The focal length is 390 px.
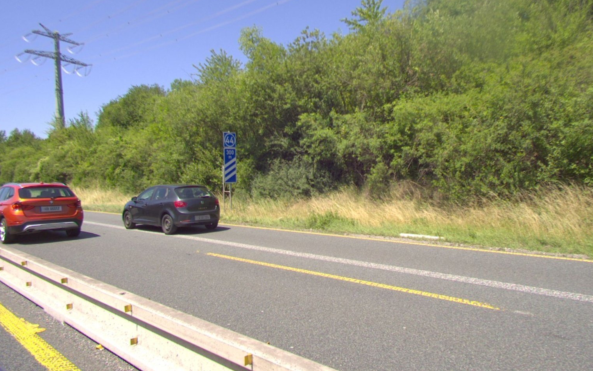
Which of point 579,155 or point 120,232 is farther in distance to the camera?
point 120,232

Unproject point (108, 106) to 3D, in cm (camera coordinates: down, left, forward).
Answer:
(-850, 2067, 4334)

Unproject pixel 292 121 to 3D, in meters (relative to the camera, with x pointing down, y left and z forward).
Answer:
(-2.89, 0.16, 18.04)

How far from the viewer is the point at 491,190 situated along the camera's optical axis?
11.1 metres

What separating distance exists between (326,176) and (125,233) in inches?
313

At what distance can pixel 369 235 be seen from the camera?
10653mm

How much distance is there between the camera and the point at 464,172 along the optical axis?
12628mm

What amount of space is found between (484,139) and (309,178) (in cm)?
747

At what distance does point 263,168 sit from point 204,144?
4828 millimetres

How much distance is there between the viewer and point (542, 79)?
10.7 meters

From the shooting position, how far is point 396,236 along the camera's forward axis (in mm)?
10217

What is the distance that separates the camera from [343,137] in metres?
15.4

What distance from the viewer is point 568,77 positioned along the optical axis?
10.7 m

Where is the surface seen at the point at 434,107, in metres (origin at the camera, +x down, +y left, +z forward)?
(-2.65, -4.81, 13.48)

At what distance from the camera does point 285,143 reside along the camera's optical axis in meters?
17.5

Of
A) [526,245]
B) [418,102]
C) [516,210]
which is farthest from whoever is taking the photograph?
[418,102]

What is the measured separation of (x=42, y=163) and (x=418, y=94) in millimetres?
40850

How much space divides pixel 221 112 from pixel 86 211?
37.4 feet

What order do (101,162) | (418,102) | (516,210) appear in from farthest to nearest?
(101,162)
(418,102)
(516,210)

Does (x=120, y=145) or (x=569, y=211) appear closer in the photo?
(x=569, y=211)

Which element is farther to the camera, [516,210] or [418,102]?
[418,102]

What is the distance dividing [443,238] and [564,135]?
168 inches

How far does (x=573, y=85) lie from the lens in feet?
35.1
